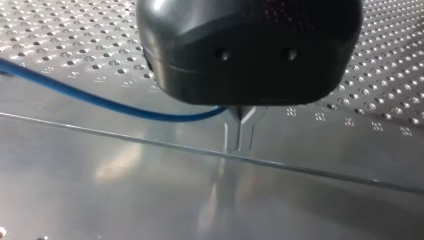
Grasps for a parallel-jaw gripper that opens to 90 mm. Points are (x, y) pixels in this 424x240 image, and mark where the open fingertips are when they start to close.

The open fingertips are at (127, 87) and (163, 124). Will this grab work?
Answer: No

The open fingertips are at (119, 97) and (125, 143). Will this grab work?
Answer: Yes

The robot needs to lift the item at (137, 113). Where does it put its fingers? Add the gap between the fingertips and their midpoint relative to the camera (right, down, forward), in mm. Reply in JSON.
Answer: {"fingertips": [[124, 94], [143, 145]], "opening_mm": 51, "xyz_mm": [-50, -7, 185]}

